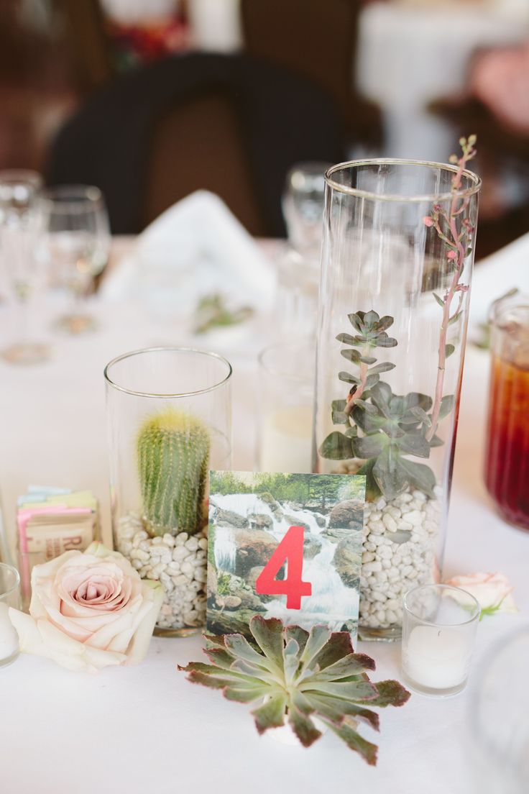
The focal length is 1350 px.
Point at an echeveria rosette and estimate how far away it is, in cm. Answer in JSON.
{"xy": [299, 680], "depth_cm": 87.1}
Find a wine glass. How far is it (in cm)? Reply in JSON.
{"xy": [75, 247], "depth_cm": 155.7}
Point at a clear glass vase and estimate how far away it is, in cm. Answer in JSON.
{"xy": [392, 361], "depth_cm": 92.9}
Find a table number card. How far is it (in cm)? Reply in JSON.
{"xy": [284, 549], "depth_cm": 93.0}
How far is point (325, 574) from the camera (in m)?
0.93
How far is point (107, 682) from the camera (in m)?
0.93
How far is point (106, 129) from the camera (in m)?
2.14
